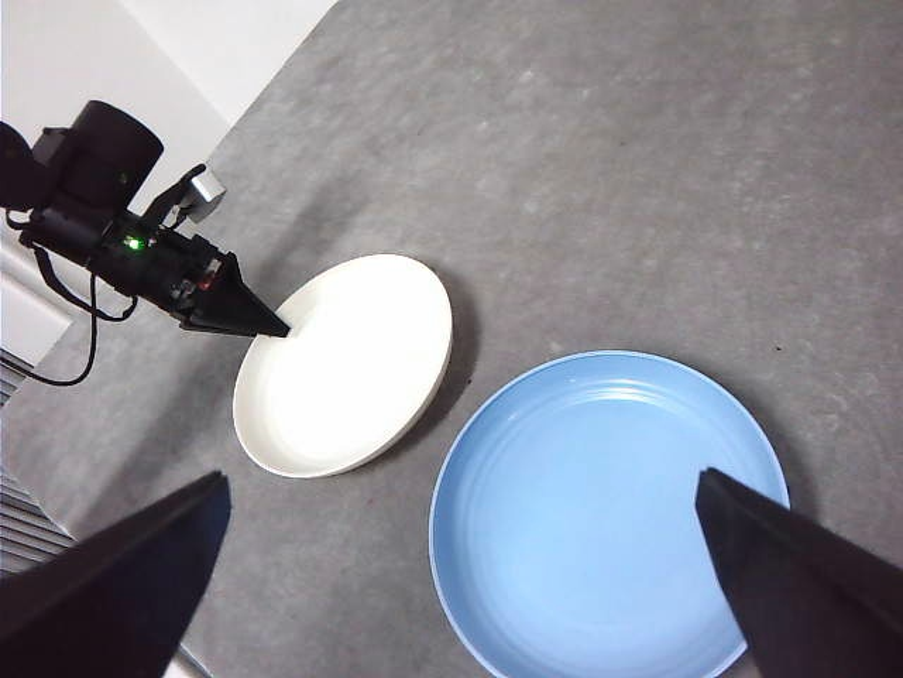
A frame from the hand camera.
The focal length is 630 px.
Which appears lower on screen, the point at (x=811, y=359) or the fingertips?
The fingertips.

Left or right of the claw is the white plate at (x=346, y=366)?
Left.

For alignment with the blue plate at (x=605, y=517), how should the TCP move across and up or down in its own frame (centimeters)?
Right: 8.2 centimeters, down: 15.7 centimeters.

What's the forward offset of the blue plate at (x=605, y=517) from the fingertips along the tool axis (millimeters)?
About 199 millimeters.

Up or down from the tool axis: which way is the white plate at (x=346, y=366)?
Down.

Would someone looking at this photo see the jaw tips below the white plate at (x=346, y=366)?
Yes.

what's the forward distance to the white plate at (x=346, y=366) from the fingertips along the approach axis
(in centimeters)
About 37.2 centimeters.

